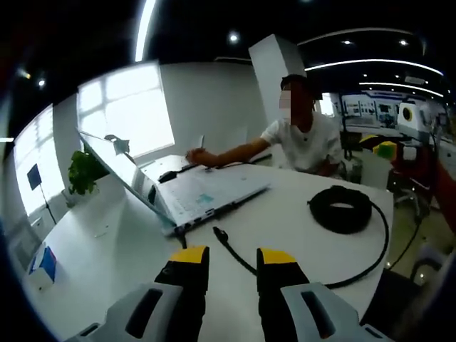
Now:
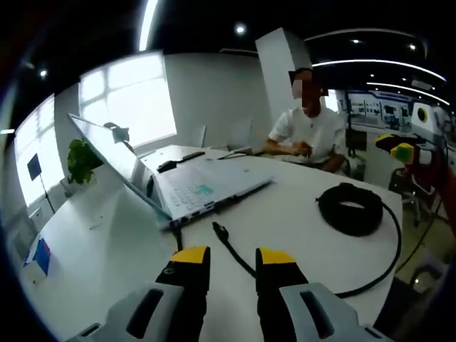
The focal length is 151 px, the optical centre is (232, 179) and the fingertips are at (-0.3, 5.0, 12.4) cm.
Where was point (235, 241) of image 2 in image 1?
[235, 243]
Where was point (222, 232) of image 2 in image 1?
[222, 235]
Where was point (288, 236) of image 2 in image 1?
[283, 237]
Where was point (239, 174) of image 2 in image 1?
[236, 182]
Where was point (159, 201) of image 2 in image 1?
[164, 209]
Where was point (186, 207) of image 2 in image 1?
[188, 215]
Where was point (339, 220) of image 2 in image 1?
[330, 220]
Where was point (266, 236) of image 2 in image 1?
[264, 238]
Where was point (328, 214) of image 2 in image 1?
[319, 215]
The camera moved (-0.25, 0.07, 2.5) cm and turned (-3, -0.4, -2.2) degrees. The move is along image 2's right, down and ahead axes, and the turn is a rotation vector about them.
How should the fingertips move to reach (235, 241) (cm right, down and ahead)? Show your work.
In image 1: (235, 243)
Lens distortion: small
Without the rotation = (235, 243) rotated by (3, 0.4, 2.2) degrees = (234, 234)
Parallax in y = 234 − 241 = -7 px, too small to triangulate
Depth ≈ 19.6 cm
Right of the camera ≈ 0.5 cm
Down from the camera ≈ 8.5 cm
Offset = (right, down, depth) − fingertips = (0.5, 8.5, 19.6) − (-0.3, 5.0, 12.4) = (0.8, 3.5, 7.2) cm
Would closing now pinch that exact spot? no
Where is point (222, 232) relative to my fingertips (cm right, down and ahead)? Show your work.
In image 1: (222, 235)
Lens distortion: small
Without the rotation = (222, 235) rotated by (3, 0.4, 2.2) degrees = (221, 226)
Parallax in y = 226 − 232 = -6 px, too small to triangulate
Depth ≈ 20.4 cm
Right of the camera ≈ -1.3 cm
Down from the camera ≈ 7.4 cm
Offset = (right, down, depth) − fingertips = (-1.3, 7.4, 20.4) − (-0.3, 5.0, 12.4) = (-1.0, 2.4, 8.0) cm
Would closing now pinch that exact spot? no
